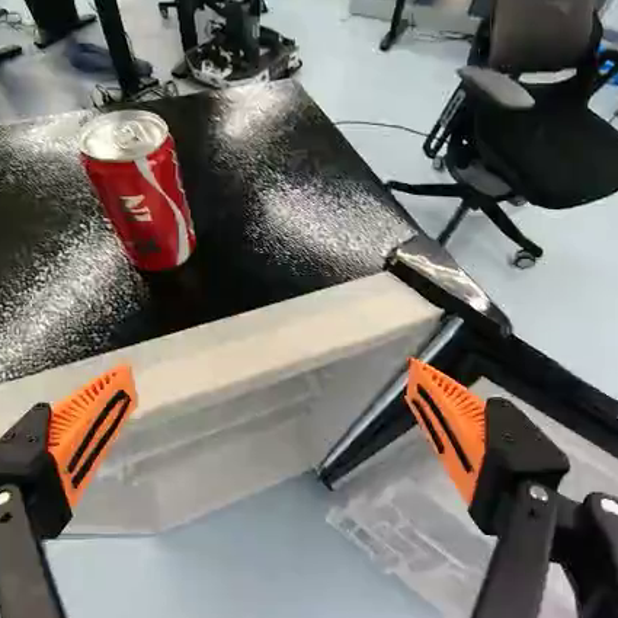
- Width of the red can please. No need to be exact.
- That'd be about 6 cm.
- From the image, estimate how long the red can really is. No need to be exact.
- I'd put the red can at 12 cm.
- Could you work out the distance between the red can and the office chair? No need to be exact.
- Estimated: 129 cm.
